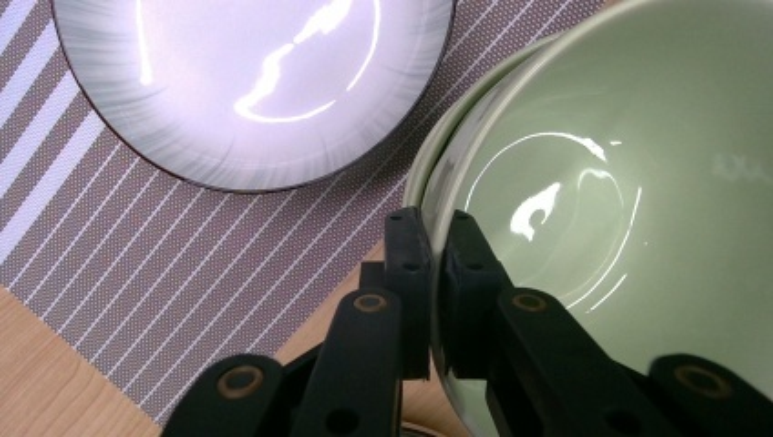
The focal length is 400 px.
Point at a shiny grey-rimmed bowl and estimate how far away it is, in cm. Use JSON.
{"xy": [247, 82], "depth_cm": 19.9}
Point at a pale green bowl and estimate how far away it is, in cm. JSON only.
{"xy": [620, 182], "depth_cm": 17.4}
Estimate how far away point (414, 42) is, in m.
0.179
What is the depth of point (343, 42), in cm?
19.2
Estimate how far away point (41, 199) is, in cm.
22.2
